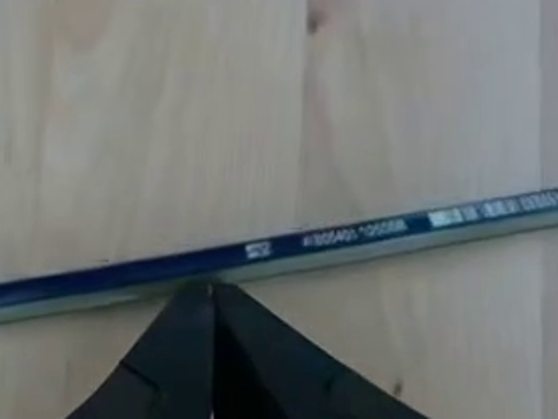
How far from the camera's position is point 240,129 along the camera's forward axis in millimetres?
121

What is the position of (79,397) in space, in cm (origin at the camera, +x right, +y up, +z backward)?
(-3.4, -3.2, -10.7)

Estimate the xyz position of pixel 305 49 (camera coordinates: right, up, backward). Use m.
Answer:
(0.004, 0.030, -0.127)

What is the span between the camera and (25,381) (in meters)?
0.10

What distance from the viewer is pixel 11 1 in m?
0.11

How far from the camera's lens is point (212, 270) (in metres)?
0.11

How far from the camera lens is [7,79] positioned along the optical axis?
11.1 cm

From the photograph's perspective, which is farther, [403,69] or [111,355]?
[403,69]

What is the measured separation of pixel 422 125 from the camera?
0.13m

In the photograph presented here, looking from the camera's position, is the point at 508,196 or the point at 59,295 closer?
the point at 59,295

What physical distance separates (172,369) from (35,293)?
41 mm

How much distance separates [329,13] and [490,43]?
33 mm

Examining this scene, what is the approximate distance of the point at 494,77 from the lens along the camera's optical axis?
0.14 m

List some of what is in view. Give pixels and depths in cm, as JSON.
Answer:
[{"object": "blue pencil", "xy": [272, 262], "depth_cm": 11.5}]

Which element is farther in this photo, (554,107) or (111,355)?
(554,107)

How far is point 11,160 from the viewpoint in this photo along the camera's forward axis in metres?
0.11

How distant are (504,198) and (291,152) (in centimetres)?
4.0

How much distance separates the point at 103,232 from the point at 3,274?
0.02 metres
